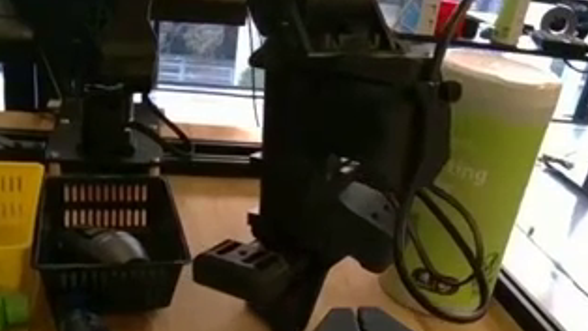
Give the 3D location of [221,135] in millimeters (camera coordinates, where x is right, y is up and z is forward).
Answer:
(-97, 39, 830)

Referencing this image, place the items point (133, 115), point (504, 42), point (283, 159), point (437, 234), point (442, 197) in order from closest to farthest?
point (283, 159) → point (442, 197) → point (437, 234) → point (133, 115) → point (504, 42)

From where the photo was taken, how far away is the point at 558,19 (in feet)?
8.725

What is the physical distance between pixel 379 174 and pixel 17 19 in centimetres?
87.8

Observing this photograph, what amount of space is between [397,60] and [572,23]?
2.676m

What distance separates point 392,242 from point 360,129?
85 mm

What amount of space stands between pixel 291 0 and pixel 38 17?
78.0cm

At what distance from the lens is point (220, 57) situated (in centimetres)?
355.4

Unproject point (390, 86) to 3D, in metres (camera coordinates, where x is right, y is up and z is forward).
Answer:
(0.053, 0.042, 0.337)

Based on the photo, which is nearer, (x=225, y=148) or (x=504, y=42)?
(x=225, y=148)

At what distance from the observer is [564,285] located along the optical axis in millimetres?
2274

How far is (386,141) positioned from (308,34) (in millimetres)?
84

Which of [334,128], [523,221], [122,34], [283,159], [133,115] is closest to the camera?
[334,128]

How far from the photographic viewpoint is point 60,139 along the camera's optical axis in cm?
69.0

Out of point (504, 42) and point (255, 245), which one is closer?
point (255, 245)

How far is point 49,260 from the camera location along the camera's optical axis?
46.1 centimetres

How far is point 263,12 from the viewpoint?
0.378 metres

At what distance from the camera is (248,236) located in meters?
0.610

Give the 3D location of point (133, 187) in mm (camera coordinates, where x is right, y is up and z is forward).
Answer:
(-150, -22, 573)

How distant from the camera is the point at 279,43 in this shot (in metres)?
0.371

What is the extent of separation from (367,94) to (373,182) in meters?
0.049

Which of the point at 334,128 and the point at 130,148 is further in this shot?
the point at 130,148

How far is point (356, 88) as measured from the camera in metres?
0.350
